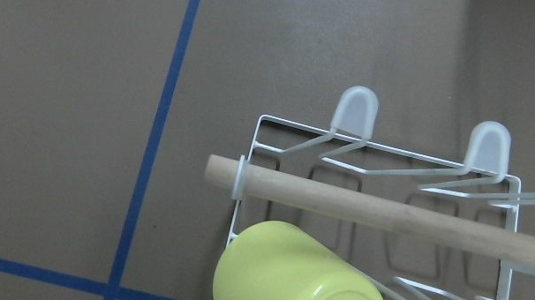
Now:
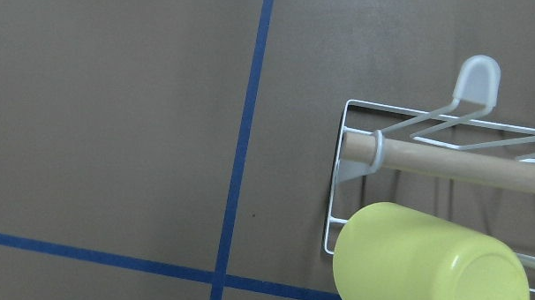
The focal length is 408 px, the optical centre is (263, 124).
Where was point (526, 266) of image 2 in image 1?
[420, 292]
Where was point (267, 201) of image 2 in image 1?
[171, 213]
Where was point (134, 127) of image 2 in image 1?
[37, 125]
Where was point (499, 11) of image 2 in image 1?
[418, 39]
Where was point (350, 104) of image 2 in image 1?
[263, 119]
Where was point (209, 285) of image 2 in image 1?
[101, 297]
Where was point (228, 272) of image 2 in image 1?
[121, 284]
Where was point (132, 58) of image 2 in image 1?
[43, 52]
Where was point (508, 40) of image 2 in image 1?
[424, 68]
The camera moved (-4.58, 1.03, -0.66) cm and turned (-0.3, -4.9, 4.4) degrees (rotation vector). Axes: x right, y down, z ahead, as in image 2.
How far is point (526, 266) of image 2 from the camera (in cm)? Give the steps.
In image 1: (420, 292)
Lens distortion: small
Without the rotation = (420, 292) rotated by (0.3, 4.9, -4.4) degrees = (474, 282)
Shift in x = 474 - 526 = -52 px
Pixels from centre = 474 - 263 = 211 px
Depth = (focal length * move right - pixels from centre * move ahead) / shift = (408 * (-4.58) - 211 * (-0.66)) / (-52) = (-1868.64 - (-139.26)) / (-52) = -1729.38 / (-52) = 33.3 cm
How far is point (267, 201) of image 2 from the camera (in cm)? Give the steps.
In image 1: (171, 213)
Lens distortion: small
Without the rotation = (171, 213) rotated by (0.3, 4.9, -4.4) degrees = (214, 215)
Shift in x = 214 - 267 = -53 px
Pixels from centre = 214 - 263 = -49 px
Depth = (focal length * move right - pixels from centre * move ahead) / shift = (408 * (-4.58) - (-49) * (-0.66)) / (-53) = (-1868.64 - 32.34) / (-53) = -1900.98 / (-53) = 35.9 cm
